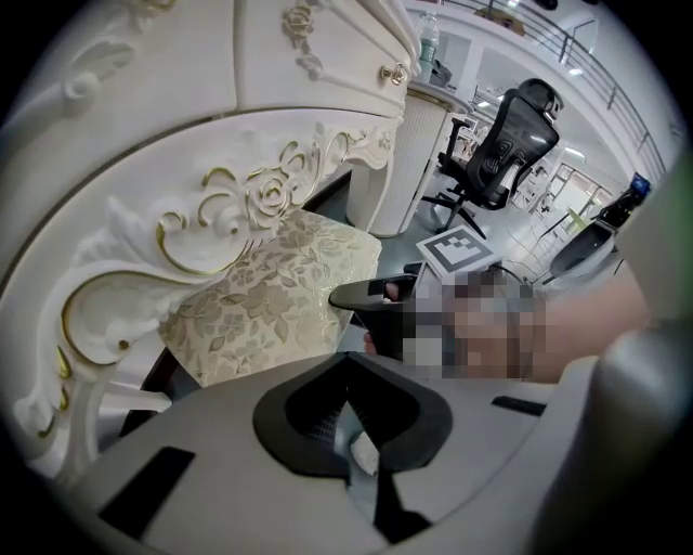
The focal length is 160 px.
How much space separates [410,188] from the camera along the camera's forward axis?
70.9 cm

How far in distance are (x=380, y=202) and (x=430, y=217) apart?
2.990 ft

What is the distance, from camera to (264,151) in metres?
0.08

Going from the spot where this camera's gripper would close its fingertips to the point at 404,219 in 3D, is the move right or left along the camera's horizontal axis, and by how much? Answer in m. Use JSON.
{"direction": "right", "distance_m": 0.343}

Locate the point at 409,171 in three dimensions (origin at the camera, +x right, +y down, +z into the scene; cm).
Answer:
(29.0, -46.2, 62.9)

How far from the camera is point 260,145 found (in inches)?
2.94

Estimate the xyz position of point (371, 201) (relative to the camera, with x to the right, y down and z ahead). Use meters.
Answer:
(0.091, -0.249, 0.516)

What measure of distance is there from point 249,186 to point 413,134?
2.361ft

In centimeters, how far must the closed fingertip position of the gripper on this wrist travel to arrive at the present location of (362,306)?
6.9

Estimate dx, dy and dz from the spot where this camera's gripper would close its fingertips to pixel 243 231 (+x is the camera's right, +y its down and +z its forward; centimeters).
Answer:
(-7.1, -8.1, -1.9)

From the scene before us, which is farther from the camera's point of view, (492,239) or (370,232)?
(492,239)

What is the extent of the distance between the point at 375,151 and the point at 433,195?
5.266 ft

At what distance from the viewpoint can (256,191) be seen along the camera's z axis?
8.6 centimetres

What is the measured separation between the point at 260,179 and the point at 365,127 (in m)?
0.17

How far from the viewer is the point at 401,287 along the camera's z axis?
174 mm

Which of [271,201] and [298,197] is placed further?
[298,197]

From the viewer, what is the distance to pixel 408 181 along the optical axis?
67.3 centimetres

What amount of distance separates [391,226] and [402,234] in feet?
0.55

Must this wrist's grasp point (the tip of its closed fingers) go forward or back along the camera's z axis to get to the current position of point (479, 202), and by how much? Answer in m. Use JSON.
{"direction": "forward", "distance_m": 0.711}

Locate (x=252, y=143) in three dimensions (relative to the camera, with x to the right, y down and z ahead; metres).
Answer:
(-0.052, -0.074, 0.070)

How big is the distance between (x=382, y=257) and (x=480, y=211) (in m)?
1.62

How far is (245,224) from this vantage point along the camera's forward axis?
0.295 ft

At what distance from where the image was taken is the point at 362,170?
724 mm

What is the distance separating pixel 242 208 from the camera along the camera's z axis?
0.271 feet

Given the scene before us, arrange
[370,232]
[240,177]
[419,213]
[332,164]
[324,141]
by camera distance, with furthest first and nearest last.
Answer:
1. [419,213]
2. [370,232]
3. [332,164]
4. [324,141]
5. [240,177]

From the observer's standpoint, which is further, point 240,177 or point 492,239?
point 492,239

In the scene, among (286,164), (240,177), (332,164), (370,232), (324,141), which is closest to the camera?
(240,177)
